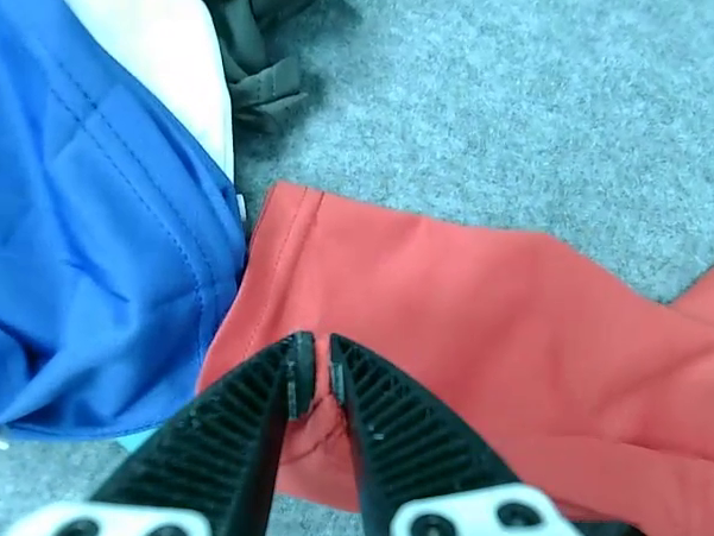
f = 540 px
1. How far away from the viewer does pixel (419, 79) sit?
23.5 cm
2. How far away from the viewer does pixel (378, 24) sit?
23.5 cm
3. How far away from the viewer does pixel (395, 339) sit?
19.5 cm
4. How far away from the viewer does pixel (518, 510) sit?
7.9 cm
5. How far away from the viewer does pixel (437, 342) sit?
19.7 cm
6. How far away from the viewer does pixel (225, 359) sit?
18.0 cm
